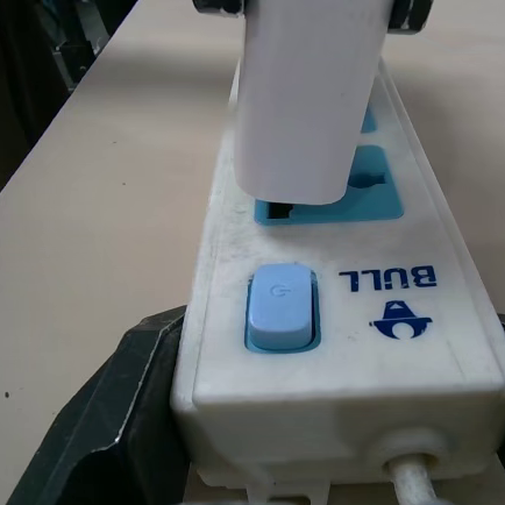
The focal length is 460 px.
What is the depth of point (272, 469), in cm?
7.9
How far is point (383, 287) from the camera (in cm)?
8.1
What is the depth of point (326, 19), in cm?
7.2
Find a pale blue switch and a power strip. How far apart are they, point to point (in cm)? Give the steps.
Pale blue switch: at (282, 291), depth ~ 7.8 cm
Power strip: at (411, 372), depth ~ 6.9 cm
Difference across the image ~ 2.3 cm
Depth difference = 7.8 - 6.9 = 0.9 cm
Total distance = sqrt(difference across the image**2 + depth difference**2) = sqrt(2.3**2 + 0.9**2) = 2.5 cm
